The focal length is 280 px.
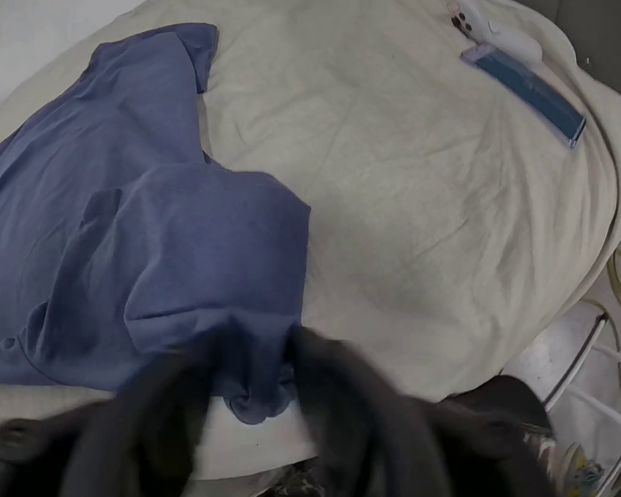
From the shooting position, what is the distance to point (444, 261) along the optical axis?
0.154 metres

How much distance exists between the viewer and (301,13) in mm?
277

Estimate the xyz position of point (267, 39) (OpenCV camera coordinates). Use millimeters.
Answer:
(-40, -243, 258)

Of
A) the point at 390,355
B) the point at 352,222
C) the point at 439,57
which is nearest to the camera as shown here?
the point at 390,355

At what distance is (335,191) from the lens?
0.176 metres

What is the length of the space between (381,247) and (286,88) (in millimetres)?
167

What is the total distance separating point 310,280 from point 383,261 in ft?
0.141

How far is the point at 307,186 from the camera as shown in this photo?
7.06 inches

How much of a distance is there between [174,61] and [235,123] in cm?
13.1

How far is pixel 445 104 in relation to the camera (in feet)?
0.649

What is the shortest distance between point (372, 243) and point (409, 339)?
0.058 m

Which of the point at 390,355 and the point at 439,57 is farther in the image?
the point at 439,57

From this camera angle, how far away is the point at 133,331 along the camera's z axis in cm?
13.7

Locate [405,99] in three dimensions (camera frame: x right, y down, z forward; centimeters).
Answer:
(8.6, -12.0, 20.3)

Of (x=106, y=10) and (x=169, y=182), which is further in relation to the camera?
(x=106, y=10)

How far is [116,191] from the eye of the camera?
0.597 feet

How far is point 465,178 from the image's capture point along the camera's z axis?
171 millimetres

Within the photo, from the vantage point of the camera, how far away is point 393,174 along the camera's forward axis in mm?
177

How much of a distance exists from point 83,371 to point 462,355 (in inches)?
9.46

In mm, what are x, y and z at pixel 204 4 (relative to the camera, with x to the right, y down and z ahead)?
(-181, -466, 357)

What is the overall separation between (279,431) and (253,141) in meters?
0.199

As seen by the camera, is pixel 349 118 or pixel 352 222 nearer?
pixel 352 222

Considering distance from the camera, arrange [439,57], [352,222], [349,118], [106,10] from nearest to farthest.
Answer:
[352,222], [349,118], [439,57], [106,10]
